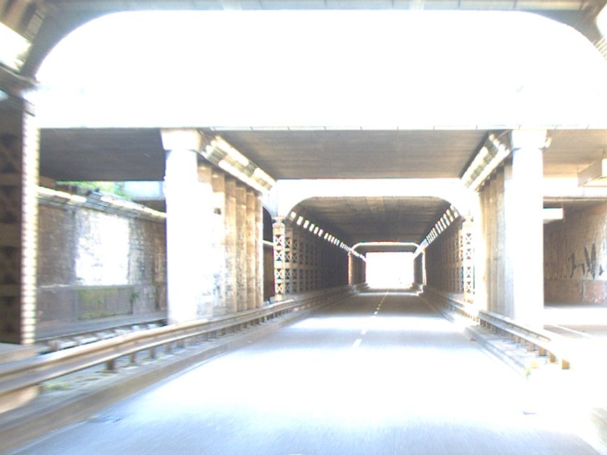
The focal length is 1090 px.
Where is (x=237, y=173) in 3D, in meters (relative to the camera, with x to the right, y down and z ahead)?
(-1.76, -1.39, 29.88)

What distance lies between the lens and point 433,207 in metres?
50.9

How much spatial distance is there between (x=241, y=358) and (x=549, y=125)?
27.2 ft

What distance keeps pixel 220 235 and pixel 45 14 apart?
1504 cm

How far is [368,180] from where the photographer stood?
36.6m

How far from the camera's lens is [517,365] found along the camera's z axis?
18441 mm

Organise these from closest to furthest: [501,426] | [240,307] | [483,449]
1. [483,449]
2. [501,426]
3. [240,307]

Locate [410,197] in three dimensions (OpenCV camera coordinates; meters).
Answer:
(4.41, -1.17, 44.78)

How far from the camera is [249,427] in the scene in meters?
11.8

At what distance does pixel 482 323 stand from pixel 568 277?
86.6ft

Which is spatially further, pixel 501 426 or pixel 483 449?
pixel 501 426

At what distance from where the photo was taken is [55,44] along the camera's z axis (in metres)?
14.1

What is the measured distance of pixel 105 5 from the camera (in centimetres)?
1350

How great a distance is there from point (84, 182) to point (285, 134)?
594 inches

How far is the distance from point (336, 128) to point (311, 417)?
12.5m

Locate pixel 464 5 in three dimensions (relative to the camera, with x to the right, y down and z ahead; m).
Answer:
(1.95, -2.56, 13.09)

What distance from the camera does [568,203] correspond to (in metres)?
47.0

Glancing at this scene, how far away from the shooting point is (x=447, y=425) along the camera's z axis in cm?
1195

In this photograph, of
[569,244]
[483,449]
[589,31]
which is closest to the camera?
[483,449]

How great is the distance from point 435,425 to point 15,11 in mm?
6568

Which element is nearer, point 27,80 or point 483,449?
point 483,449

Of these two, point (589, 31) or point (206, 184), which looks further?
point (206, 184)

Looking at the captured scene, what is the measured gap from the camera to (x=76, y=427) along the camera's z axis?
12.4 m
